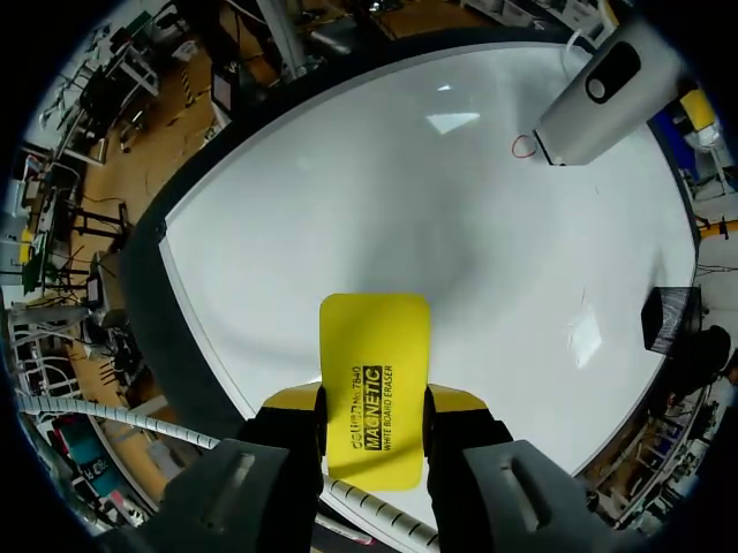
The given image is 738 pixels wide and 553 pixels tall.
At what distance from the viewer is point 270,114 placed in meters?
0.193

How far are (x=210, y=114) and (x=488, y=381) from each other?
1.458 metres

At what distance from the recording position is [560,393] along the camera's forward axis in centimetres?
17.7

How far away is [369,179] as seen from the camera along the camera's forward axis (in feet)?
0.609

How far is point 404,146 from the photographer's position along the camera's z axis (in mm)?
185

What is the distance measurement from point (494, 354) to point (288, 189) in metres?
0.223

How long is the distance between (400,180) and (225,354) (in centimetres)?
22.1

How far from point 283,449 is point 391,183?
187mm

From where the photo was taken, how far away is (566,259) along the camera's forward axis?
0.586ft

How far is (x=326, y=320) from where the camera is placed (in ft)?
0.312

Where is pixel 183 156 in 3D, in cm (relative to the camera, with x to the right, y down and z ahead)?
(-116.1, -76.5, 98.1)

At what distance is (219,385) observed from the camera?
0.628 feet

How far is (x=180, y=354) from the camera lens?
19.4 cm

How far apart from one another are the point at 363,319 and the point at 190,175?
268mm

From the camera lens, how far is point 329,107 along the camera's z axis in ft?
0.617

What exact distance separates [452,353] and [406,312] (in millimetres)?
110

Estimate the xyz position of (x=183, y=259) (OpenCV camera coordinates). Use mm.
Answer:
(-197, -23, 193)

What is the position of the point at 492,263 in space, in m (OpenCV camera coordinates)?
(0.096, -0.015, 0.182)
